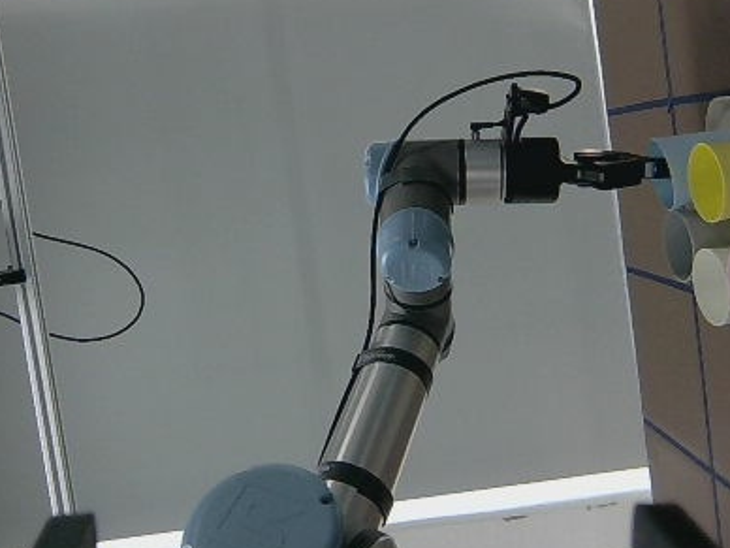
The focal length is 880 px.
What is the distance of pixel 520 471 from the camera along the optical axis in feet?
8.417

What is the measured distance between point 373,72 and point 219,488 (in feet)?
6.244

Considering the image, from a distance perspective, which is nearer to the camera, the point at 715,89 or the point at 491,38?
the point at 715,89

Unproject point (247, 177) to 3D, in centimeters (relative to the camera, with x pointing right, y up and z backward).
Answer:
(-32.9, 26.9, -242.5)

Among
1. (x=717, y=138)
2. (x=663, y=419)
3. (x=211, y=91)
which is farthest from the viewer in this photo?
(x=211, y=91)

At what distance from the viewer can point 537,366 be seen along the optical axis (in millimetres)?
2523

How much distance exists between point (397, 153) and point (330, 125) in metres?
1.499

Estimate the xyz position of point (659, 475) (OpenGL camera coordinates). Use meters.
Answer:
(0.442, -0.302, -1.384)

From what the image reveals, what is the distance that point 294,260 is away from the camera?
8.072 feet

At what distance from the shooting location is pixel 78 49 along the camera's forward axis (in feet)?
7.793

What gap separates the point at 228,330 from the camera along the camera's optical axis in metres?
2.480

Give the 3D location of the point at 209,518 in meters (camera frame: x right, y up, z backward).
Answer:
(-0.110, -0.172, -0.624)

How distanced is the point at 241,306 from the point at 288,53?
72.0cm

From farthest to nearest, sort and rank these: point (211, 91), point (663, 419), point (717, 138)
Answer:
1. point (211, 91)
2. point (663, 419)
3. point (717, 138)

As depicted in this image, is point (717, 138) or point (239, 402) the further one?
point (239, 402)

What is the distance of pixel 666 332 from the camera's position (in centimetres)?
124.9

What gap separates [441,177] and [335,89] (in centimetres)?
152.6

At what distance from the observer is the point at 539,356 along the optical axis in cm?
251.9

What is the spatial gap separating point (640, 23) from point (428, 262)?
0.527 metres

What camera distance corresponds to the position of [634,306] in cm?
136.1

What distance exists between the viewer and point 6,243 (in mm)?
1443

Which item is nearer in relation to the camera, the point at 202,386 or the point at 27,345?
the point at 27,345

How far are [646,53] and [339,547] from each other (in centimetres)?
82.1
